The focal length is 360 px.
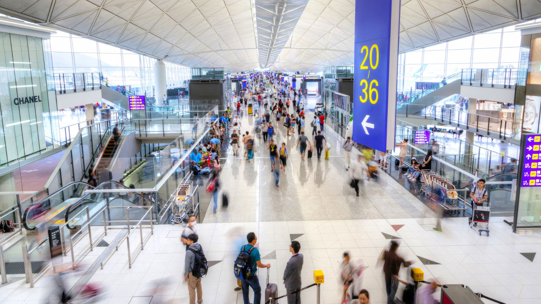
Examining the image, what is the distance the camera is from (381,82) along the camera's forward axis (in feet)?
13.5

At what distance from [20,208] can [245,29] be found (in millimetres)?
28050

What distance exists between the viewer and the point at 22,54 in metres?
14.9

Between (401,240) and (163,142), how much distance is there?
54.9 feet

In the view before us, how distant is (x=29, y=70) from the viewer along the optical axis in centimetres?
1551

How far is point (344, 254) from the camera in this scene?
19.8 feet

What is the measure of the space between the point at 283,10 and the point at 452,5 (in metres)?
9.22

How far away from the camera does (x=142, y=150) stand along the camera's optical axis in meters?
22.6

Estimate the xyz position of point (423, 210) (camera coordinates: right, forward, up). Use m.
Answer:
(4.51, 10.62, -1.71)

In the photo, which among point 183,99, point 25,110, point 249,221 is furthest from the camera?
point 183,99

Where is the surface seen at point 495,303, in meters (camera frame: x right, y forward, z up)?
(3.77, 6.05, -2.55)

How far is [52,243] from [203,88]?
29.3m

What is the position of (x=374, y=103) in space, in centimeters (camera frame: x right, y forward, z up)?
(125, 433, 58)

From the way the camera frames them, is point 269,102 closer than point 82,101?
No

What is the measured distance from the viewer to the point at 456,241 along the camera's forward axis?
841cm

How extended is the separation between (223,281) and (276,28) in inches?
1022

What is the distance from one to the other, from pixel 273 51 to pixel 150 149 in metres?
32.5

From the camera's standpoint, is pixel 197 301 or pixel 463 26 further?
pixel 463 26

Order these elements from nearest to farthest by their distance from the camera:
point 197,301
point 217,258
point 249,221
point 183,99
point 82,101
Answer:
point 197,301 < point 217,258 < point 249,221 < point 82,101 < point 183,99

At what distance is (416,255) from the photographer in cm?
772

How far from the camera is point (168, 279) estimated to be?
6.82 m

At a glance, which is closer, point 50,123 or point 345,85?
point 50,123

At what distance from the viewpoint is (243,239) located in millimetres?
8477
